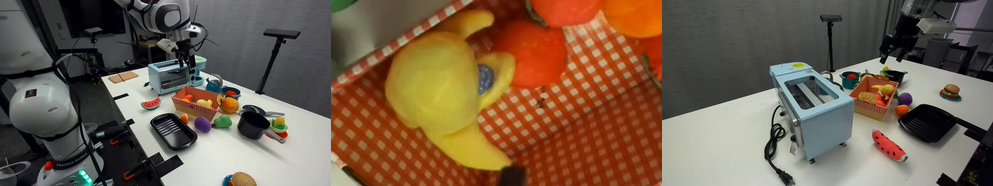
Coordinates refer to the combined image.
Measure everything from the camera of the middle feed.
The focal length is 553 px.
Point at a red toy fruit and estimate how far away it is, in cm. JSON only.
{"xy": [536, 56], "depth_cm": 36.2}
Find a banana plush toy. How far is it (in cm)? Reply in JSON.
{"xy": [435, 83], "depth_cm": 30.2}
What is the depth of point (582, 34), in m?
0.409
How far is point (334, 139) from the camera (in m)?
0.344
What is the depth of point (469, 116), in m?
0.340
